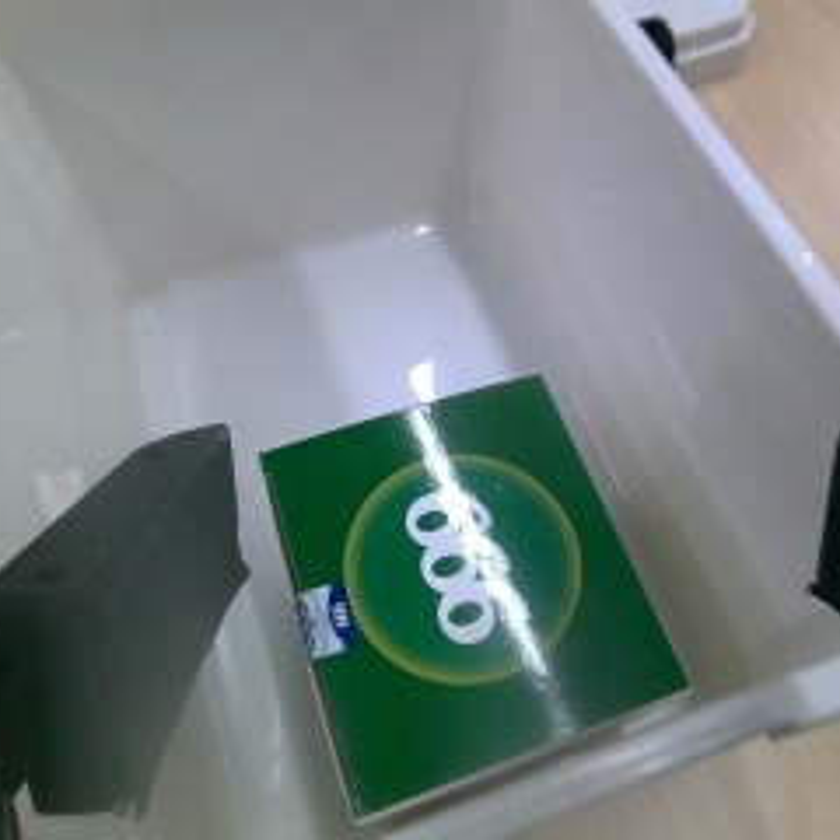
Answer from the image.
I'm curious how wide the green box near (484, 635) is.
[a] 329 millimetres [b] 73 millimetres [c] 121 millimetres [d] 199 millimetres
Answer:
b
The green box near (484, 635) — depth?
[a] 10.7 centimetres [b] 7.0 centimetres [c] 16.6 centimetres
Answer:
c
